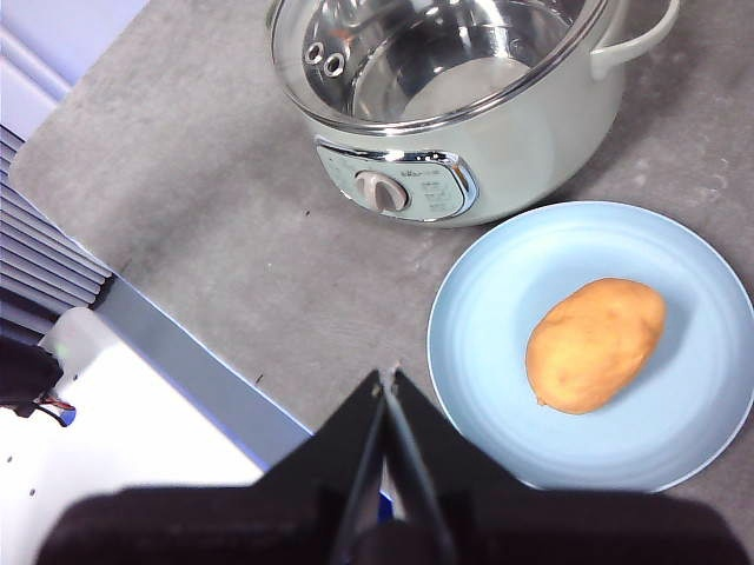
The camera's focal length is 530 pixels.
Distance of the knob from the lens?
In this image, the depth of the knob is roughly 36.9 cm.
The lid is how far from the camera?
Measured from the camera, the lid is 47.1 cm away.
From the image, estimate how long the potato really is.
The span of the potato along its longest direction is 9.3 cm.
